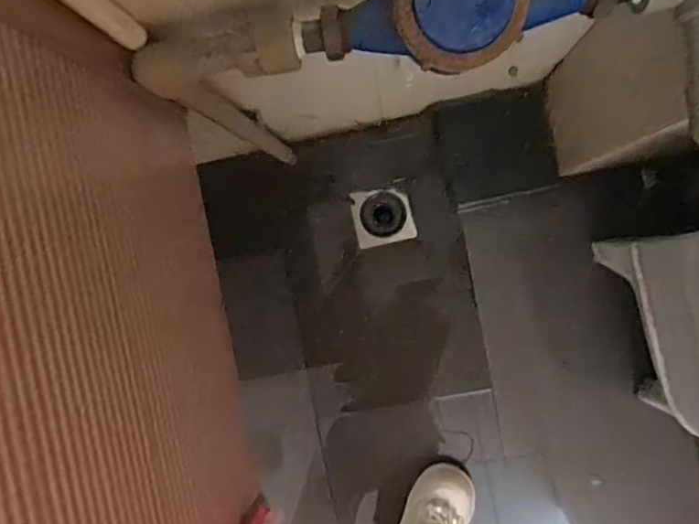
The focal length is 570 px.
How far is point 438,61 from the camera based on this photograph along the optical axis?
0.36 meters

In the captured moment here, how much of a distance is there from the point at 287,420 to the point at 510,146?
57.6 centimetres

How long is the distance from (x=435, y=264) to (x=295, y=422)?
0.36 meters

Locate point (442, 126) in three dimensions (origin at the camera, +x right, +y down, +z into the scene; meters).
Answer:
(0.144, -0.209, 0.874)

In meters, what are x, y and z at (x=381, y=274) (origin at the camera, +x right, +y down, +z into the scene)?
(0.055, 0.021, 0.957)

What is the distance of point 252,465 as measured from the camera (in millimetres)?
963

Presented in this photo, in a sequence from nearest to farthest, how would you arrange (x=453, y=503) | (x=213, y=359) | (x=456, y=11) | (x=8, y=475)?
(x=456, y=11) < (x=8, y=475) < (x=213, y=359) < (x=453, y=503)

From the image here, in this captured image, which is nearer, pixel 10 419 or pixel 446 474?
pixel 10 419

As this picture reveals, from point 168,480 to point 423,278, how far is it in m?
0.56

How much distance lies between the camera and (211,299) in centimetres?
53.0

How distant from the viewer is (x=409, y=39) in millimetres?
361

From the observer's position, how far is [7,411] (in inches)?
15.29

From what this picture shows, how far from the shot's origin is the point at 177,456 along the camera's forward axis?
487mm

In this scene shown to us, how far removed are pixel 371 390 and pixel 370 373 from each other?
0.03 meters

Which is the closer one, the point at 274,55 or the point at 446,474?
the point at 274,55

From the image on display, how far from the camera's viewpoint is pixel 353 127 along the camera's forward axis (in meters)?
0.88

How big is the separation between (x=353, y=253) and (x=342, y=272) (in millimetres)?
37

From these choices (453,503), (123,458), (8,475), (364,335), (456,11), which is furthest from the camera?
(364,335)

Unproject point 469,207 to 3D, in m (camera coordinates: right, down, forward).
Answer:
(0.190, -0.087, 0.895)

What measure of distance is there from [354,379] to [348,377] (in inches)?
0.48

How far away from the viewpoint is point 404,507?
92.8 centimetres

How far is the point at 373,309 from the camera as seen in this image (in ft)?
3.17

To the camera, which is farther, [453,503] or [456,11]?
[453,503]
